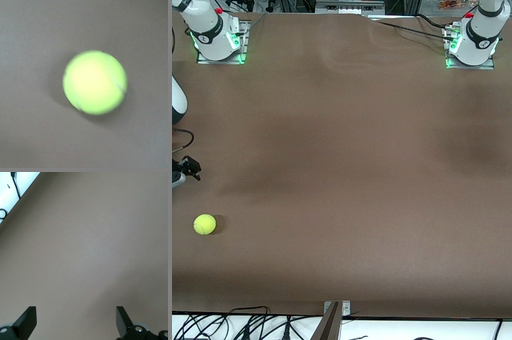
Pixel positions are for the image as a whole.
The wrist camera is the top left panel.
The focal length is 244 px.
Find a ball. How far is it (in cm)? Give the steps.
Pixel: (95, 83)
Edges: (63, 72), (125, 93)
Size in pixels = √((125 − 63)² + (93 − 72)²) = 65 px
True size ≈ 7.2 cm
Distance from the camera = focal length × true size ÷ size in pixels = 244 × 7.2 ÷ 65 = 27.0 cm
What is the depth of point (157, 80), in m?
0.295
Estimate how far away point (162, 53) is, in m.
0.296
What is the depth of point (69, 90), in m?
0.263
